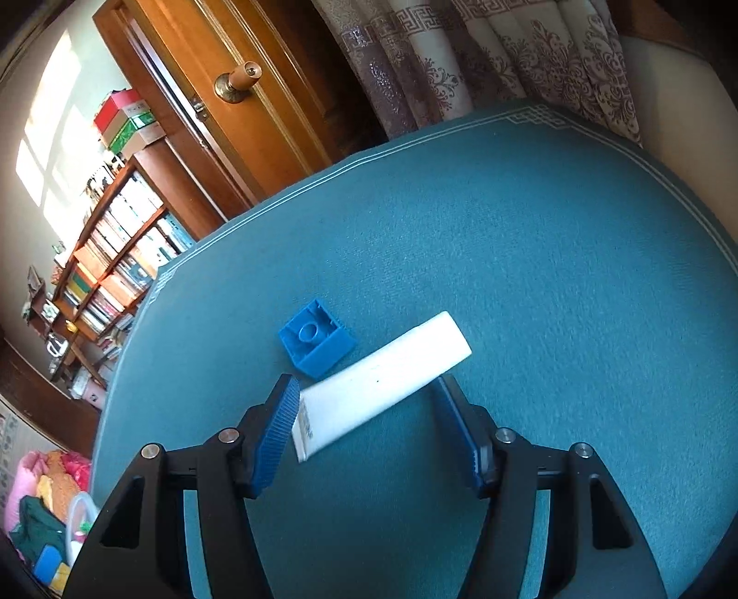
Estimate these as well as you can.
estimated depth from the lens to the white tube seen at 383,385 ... 0.127 m.
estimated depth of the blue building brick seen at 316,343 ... 0.148 m.
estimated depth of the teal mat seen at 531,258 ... 0.141 m.
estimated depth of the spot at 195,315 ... 0.281 m.
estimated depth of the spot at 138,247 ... 1.040 m.
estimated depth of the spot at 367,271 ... 0.194 m.
